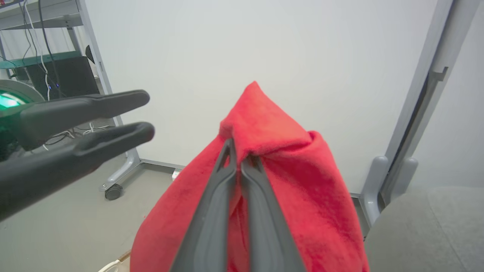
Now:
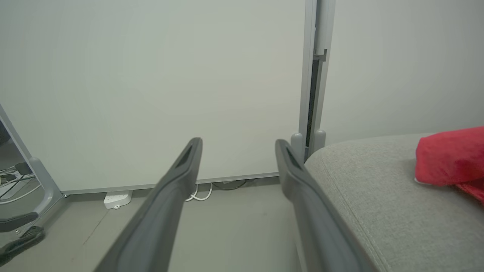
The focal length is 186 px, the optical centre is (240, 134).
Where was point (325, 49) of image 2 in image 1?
[446, 66]
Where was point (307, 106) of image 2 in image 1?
[404, 128]
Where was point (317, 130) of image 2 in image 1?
[408, 158]
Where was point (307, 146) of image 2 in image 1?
[388, 172]
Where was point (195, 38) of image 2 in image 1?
[293, 38]
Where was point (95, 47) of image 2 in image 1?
[195, 38]
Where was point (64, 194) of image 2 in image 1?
[141, 161]
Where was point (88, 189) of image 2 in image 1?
[161, 162]
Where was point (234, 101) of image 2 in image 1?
[317, 109]
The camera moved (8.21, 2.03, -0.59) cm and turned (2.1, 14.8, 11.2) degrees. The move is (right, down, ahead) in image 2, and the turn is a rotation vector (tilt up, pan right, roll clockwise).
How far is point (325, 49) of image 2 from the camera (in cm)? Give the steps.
Same point in image 1: (446, 66)
Lens distortion: too large to triangulate
Depth by eye ≈ 51.9 cm
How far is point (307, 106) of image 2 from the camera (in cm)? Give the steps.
Same point in image 1: (404, 128)
Lens distortion: too large to triangulate
Depth by eye ≈ 59.4 cm
